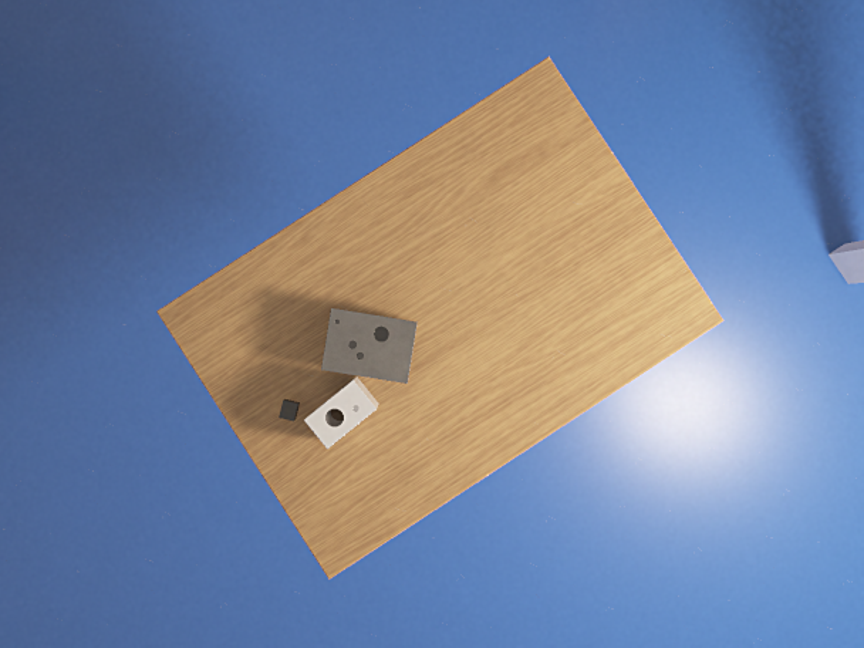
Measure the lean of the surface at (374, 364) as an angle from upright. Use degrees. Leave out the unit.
90

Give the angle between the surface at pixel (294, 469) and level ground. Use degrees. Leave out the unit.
0

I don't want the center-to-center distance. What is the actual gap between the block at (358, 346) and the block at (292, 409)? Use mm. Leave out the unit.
69

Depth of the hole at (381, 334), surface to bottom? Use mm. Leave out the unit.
11

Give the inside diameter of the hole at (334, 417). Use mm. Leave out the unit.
28

